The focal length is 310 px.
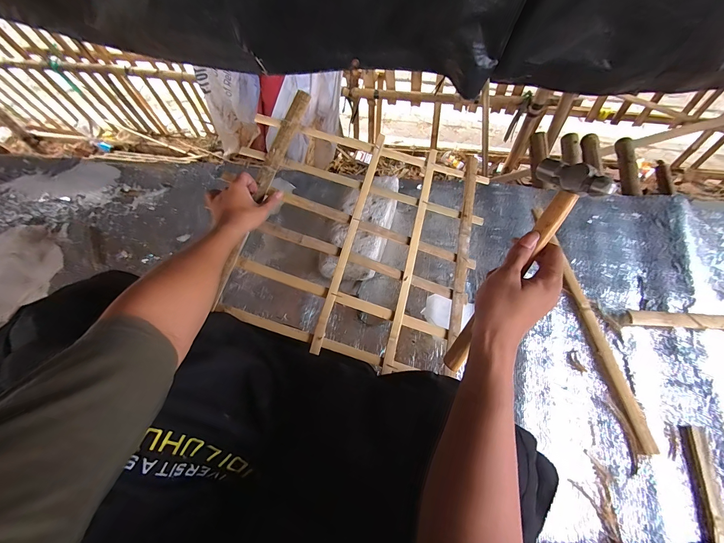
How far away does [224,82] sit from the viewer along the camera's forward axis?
3.842ft

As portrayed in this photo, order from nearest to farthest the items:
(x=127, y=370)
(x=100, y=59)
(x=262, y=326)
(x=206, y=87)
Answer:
(x=127, y=370) < (x=262, y=326) < (x=206, y=87) < (x=100, y=59)

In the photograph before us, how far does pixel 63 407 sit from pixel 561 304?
73.5 cm

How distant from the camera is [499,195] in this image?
0.758 m

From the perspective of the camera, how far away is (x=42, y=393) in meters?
0.207

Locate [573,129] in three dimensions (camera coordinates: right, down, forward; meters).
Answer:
(0.903, -0.606, 1.339)

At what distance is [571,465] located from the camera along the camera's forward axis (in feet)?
1.694

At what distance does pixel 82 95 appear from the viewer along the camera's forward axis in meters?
1.657

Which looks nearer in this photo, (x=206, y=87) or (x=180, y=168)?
(x=180, y=168)

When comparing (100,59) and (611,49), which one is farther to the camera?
(100,59)

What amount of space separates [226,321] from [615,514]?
0.674m

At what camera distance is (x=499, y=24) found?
2.657 feet

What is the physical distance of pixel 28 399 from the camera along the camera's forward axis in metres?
0.202

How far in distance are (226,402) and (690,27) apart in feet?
4.003

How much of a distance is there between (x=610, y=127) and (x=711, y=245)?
0.765 metres

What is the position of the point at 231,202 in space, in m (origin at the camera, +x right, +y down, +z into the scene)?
(-0.224, -0.119, 0.540)

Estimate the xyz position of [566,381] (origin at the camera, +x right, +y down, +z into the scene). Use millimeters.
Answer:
(374, 201, 575)

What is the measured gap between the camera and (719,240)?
2.319 ft

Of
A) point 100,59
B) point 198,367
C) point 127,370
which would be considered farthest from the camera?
point 100,59

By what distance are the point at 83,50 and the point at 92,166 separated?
0.973 m

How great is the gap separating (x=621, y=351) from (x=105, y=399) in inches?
30.16

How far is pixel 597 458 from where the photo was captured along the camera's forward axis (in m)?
0.522

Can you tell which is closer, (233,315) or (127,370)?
(127,370)
